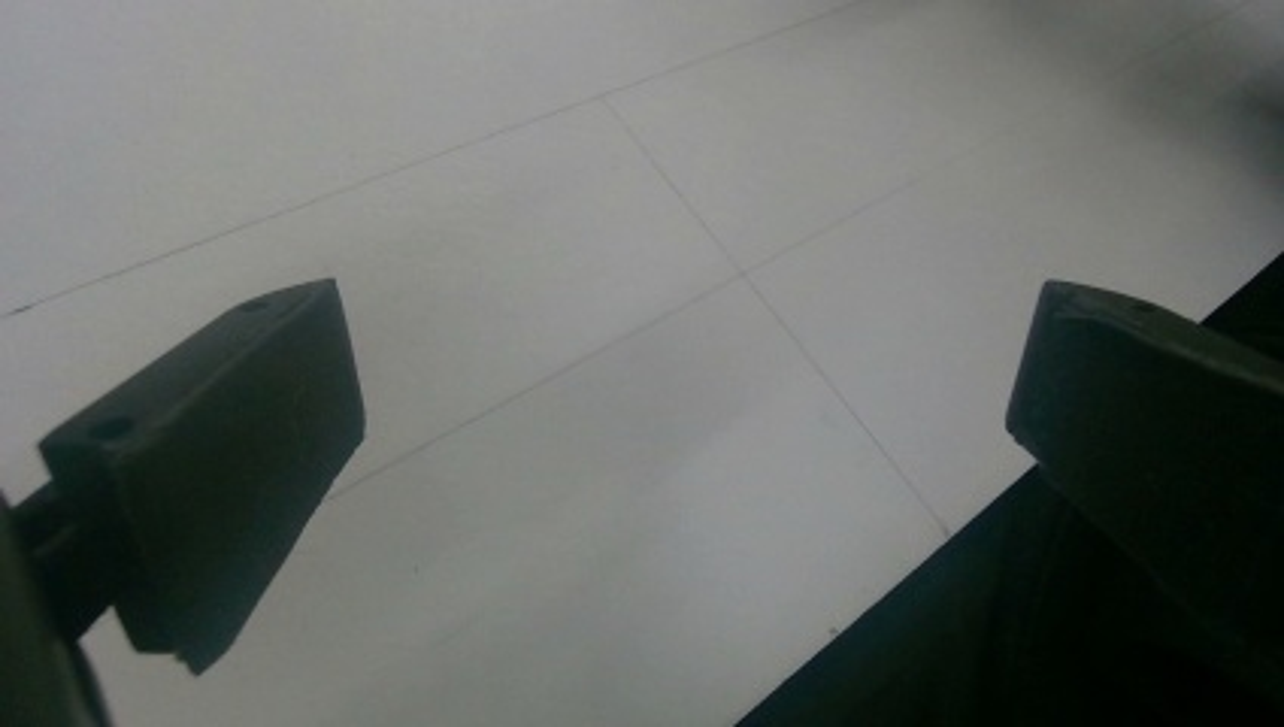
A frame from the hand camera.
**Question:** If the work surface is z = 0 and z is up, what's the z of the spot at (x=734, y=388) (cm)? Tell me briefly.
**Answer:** The spot at (x=734, y=388) is 0.0 cm above the work surface.

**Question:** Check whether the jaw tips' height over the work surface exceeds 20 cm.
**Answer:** Nope.

